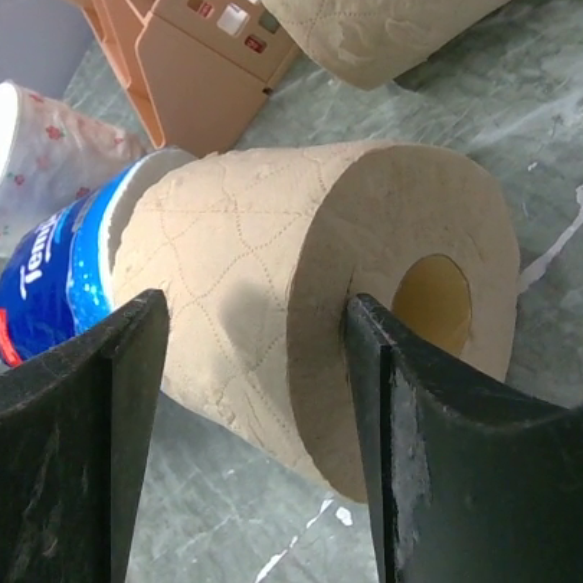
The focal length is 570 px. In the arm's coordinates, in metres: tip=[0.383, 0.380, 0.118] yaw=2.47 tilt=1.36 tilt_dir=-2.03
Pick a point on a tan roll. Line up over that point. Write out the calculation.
Tan roll: pixel (259, 241)
Spot straight below the gripper: (266, 297)
Gap right in the picture ≈ -0.002 m
Gap up in the picture ≈ 0.017 m
Picture right, in the arm's axes = (cos(yaw), sin(yaw)) = (cos(2.47), sin(2.47)) = (-0.783, 0.622)
Picture up, in the arm's axes = (-sin(yaw), cos(yaw)) = (-0.622, -0.783)
Move = gap right · picture right + gap up · picture up = -0.002 · (-0.783, 0.622) + 0.017 · (-0.622, -0.783) = (-0.009, -0.015) m
Goal = tip + move = (0.383, 0.380) + (-0.009, -0.015) = (0.374, 0.365) m
Length of the move = √((-0.009)² + (-0.015)²) = 0.017 m
Lined up already (within 0.02 m)? 0.017 < 0.02, so yes
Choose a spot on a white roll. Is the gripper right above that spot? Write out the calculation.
White roll: pixel (32, 157)
Spot straight below the gripper: (266, 297)
Gap right in the picture ≈ -0.193 m
Gap up in the picture ≈ 0.120 m
Picture right, in the arm's axes = (cos(yaw), sin(yaw)) = (cos(2.47), sin(2.47)) = (-0.783, 0.622)
Picture up, in the arm's axes = (-sin(yaw), cos(yaw)) = (-0.622, -0.783)
Move = gap right · picture right + gap up · picture up = -0.193 · (-0.783, 0.622) + 0.120 · (-0.622, -0.783) = (0.076, -0.214) m
Goal = tip + move = (0.383, 0.380) + (0.076, -0.214) = (0.459, 0.166) m
Length of the move = √(0.076² + (-0.214)²) = 0.227 m
Lined up (within 0.02 m)? 0.227 ≥ 0.02, so no
